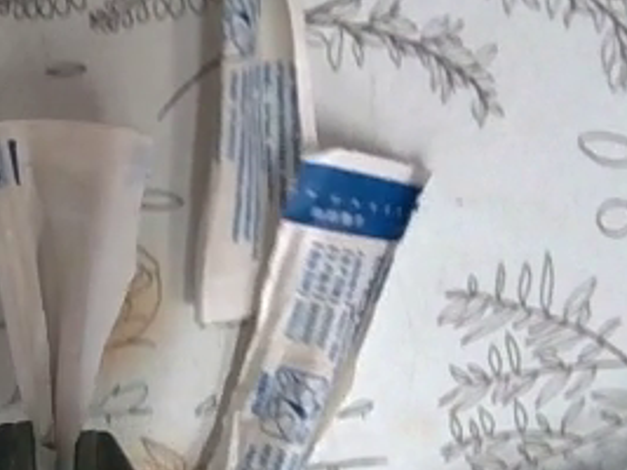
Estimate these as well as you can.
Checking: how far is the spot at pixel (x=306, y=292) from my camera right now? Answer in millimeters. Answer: 152 millimeters.
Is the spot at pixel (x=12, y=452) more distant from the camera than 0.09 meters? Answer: Yes.
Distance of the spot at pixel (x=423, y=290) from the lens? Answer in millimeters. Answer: 168 millimeters.
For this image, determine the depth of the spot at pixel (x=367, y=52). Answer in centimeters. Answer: 15.5 centimeters.
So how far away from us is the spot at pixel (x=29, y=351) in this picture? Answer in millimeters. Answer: 140 millimeters.
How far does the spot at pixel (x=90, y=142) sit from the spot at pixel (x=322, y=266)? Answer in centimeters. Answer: 3.8 centimeters.
